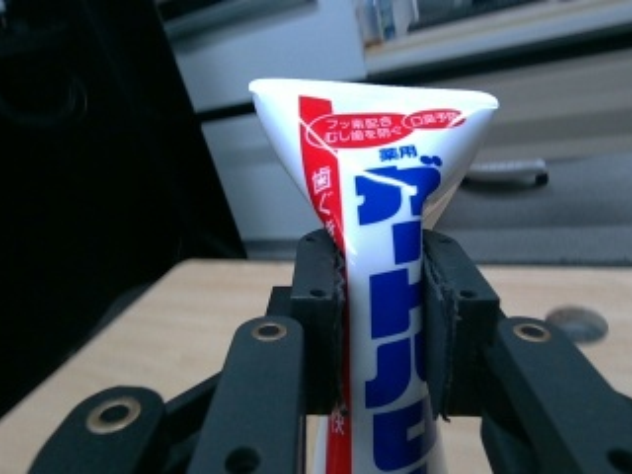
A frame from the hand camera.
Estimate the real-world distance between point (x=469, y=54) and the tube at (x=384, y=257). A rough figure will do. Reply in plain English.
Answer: I'd say 124 centimetres.
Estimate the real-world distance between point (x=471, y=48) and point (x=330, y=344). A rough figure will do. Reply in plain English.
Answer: I'd say 136 centimetres.
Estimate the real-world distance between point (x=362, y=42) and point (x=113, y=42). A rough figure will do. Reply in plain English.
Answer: I'd say 74 centimetres.
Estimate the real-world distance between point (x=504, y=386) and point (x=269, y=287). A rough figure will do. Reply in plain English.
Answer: I'd say 50 centimetres.
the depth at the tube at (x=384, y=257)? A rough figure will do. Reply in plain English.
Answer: Estimated at 9 centimetres.
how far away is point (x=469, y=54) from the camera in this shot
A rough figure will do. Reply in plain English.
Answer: Roughly 115 centimetres.
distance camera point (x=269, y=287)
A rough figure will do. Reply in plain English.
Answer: 56 centimetres, roughly.
